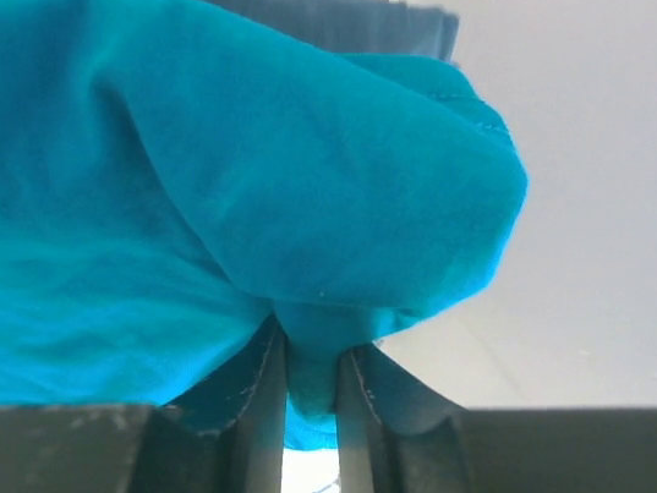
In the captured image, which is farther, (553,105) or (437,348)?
(437,348)

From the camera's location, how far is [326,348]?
0.119 m

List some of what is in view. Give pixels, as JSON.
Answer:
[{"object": "t-shirt", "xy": [167, 185]}]

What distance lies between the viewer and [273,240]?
0.126 meters

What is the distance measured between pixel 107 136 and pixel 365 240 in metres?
0.076

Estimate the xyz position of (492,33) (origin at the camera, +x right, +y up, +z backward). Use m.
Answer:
(0.077, 0.100, -0.229)

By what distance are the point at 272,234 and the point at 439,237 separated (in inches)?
1.71

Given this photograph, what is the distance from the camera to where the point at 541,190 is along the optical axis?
0.237m

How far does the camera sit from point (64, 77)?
12.7 cm

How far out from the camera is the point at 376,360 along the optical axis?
0.098m

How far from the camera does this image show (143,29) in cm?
12.0

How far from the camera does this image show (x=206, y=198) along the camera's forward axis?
130mm

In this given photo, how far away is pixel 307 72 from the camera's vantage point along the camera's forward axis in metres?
0.121

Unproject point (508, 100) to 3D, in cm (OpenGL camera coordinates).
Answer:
(8.7, 7.0, -23.4)

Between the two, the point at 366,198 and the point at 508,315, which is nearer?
the point at 366,198

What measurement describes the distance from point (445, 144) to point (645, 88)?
4.61 inches

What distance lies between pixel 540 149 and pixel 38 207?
0.211 metres

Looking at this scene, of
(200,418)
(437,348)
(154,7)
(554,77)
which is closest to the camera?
(200,418)
